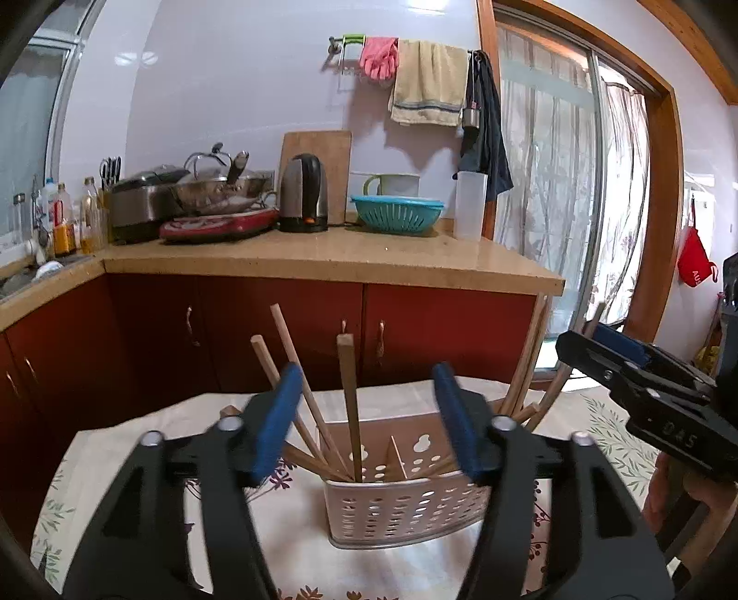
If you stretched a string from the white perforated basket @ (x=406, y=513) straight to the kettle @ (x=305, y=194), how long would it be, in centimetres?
74.4
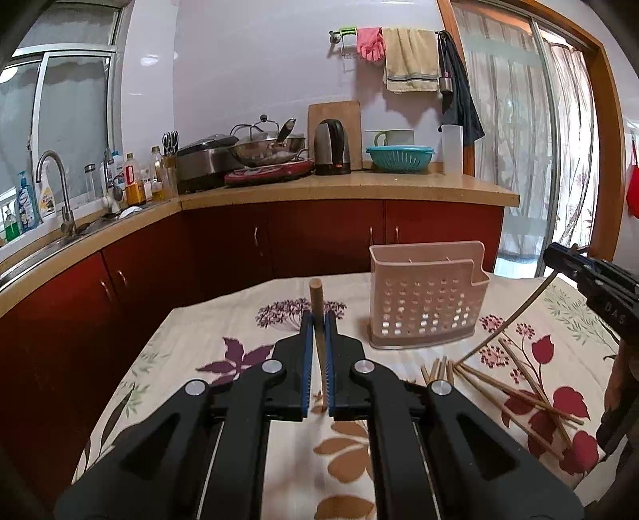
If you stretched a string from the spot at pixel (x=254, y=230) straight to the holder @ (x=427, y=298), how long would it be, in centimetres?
60.8
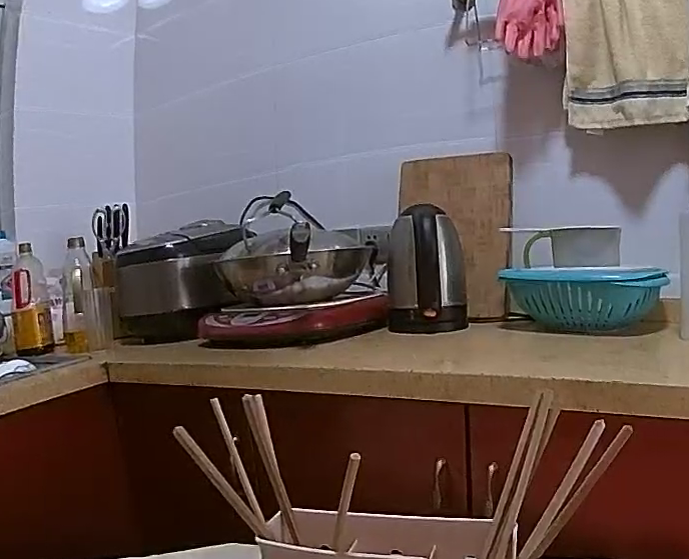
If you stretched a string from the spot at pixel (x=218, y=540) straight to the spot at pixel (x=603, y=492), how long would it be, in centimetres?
68.1
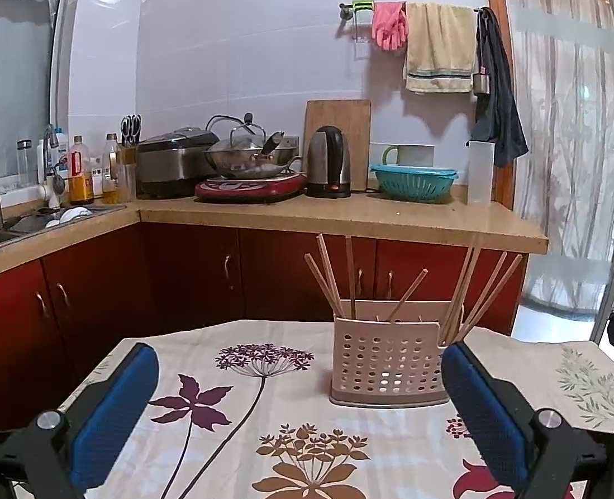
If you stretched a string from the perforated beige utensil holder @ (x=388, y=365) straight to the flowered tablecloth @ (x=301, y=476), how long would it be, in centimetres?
18.6
